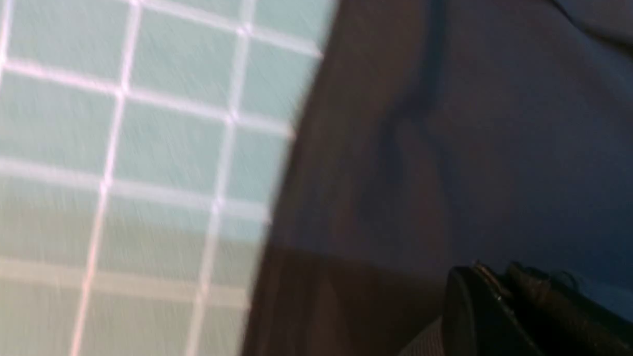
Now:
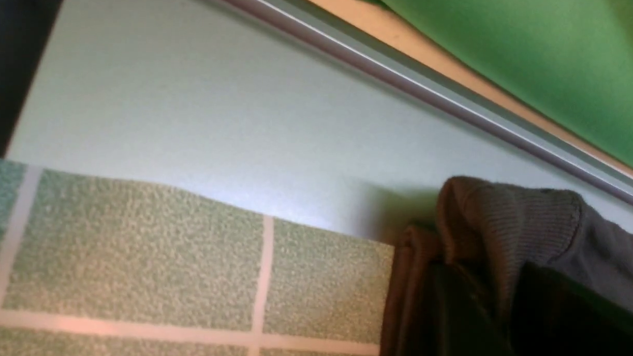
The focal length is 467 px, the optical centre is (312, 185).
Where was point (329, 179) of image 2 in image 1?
out of view
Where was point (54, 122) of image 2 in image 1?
out of view
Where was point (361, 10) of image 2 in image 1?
out of view
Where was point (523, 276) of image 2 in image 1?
on the gripper
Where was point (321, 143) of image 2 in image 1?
out of view
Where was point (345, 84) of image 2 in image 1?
out of view
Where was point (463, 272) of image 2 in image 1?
on the gripper
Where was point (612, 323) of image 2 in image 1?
on the gripper
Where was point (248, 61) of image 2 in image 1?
out of view
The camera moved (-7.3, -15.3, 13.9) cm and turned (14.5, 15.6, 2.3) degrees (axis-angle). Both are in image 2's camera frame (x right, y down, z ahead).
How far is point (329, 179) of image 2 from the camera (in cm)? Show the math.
In image 1: out of view, so can't triangulate
Depth ~ 12.3 cm
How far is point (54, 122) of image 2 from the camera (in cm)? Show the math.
In image 1: out of view, so can't triangulate
Depth ~ 9.1 cm
